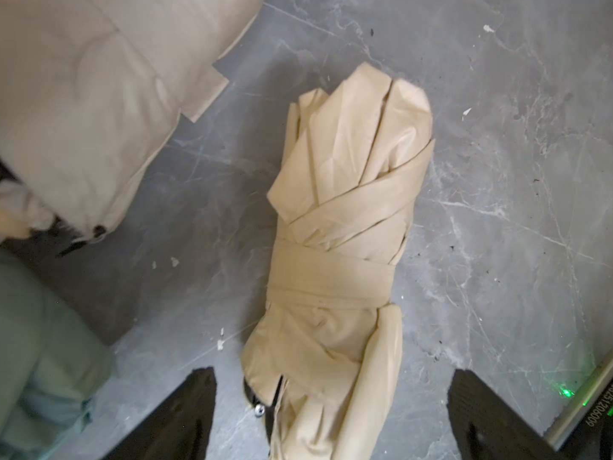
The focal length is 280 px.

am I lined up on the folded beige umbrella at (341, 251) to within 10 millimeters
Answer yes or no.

No.

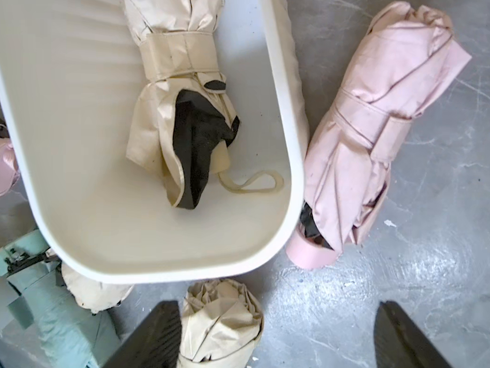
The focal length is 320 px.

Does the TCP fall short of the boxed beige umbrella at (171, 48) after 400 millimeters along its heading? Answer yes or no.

No.

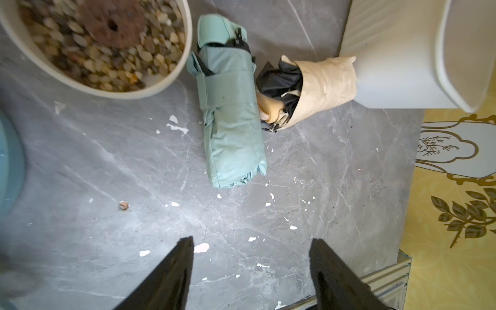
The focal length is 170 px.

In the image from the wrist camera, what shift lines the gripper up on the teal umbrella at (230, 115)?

Left by 19 millimeters and up by 38 millimeters.

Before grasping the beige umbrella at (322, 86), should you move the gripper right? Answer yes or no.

Yes.

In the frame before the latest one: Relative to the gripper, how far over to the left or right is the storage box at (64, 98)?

Left by 138 millimeters.

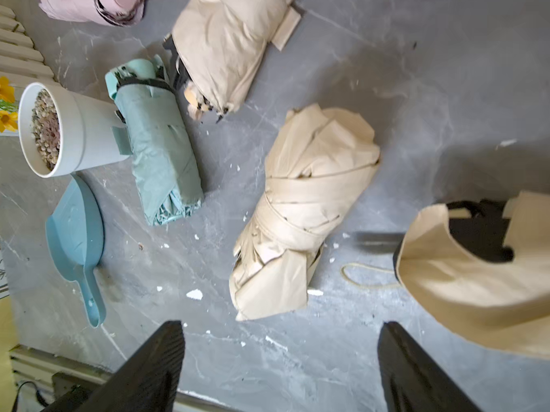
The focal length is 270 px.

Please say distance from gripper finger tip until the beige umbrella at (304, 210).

103 millimeters.

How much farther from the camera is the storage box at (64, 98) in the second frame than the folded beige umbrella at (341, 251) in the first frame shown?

86 millimeters.

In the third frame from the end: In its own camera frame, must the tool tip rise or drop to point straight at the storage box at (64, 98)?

Up.

